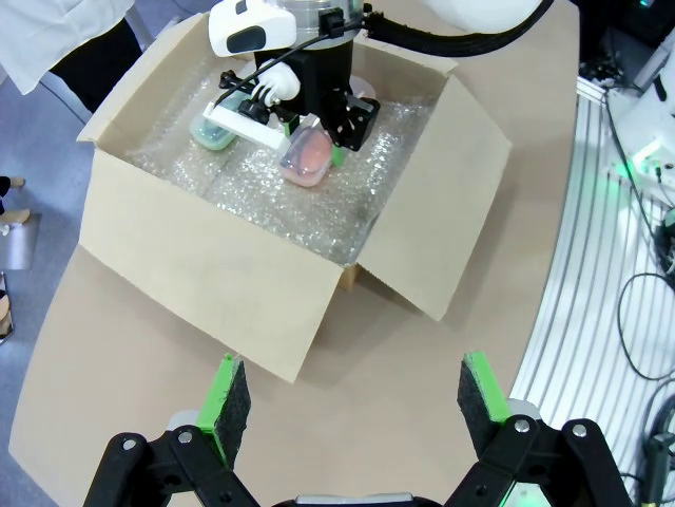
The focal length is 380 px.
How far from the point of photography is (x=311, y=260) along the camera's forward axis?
0.33 metres

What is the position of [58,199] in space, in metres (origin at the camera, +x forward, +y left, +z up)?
(1.522, 1.378, 0.297)

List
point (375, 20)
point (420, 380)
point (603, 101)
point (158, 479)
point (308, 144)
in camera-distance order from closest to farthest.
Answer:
point (158, 479)
point (375, 20)
point (420, 380)
point (308, 144)
point (603, 101)

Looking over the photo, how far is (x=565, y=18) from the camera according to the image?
0.55 metres

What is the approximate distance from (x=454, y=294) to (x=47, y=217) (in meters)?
1.92

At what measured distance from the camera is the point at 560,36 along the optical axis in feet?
1.74

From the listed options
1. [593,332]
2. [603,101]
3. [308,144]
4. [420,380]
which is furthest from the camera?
[603,101]

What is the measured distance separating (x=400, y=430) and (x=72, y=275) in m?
0.48

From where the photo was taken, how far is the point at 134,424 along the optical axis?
39.4 cm

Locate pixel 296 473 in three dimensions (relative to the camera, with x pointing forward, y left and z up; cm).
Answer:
(37.4, 4.4, -23.5)

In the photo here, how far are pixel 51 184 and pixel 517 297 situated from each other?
6.822 ft

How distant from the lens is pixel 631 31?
1509 mm

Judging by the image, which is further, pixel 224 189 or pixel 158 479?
pixel 224 189

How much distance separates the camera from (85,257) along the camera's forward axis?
456 mm

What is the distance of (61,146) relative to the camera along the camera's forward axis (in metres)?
1.62

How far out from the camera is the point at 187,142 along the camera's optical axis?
0.48 metres

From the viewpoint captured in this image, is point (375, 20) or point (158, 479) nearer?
point (158, 479)

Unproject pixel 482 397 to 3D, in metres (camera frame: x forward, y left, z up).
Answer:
(0.106, -0.045, -0.042)

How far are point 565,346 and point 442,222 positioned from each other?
1.161ft

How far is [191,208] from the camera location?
14.10 inches

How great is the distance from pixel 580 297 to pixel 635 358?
16.3cm

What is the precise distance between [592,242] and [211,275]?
1.998 ft

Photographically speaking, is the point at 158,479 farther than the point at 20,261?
No
